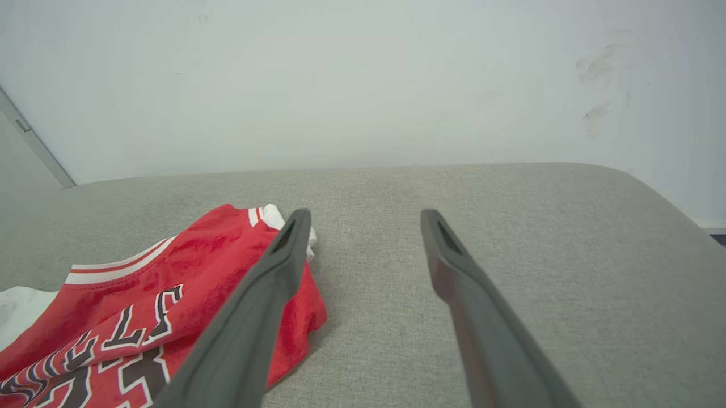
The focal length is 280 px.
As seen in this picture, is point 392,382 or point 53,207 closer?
point 392,382

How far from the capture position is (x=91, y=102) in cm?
65.8

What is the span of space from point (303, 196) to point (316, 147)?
0.897ft

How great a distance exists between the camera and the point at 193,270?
0.270 m

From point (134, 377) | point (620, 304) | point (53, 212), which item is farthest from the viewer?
point (53, 212)

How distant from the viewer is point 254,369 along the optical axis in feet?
0.199

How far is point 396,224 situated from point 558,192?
225 mm

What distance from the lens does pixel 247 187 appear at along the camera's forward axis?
1.459 feet

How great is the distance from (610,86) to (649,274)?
0.428m

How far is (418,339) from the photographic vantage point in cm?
21.7

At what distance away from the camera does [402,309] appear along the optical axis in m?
0.237

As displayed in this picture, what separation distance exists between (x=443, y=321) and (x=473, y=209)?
6.30 inches

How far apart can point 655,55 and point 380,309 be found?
0.657m

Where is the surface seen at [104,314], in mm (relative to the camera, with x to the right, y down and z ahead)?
(-229, 101, 235)

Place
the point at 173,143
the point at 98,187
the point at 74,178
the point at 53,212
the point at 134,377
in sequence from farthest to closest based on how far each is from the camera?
the point at 74,178 > the point at 173,143 > the point at 98,187 > the point at 53,212 > the point at 134,377

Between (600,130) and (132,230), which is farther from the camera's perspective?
(600,130)

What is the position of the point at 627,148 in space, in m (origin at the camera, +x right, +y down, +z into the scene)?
(0.557, -0.111, 0.553)

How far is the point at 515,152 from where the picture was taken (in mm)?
592

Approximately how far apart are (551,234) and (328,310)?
0.818ft

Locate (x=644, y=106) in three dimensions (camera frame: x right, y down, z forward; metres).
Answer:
(0.548, -0.183, 0.505)

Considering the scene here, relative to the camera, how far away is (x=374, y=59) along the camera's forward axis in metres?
0.527

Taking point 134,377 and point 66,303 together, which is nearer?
point 134,377

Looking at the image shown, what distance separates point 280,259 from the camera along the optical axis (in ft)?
0.265
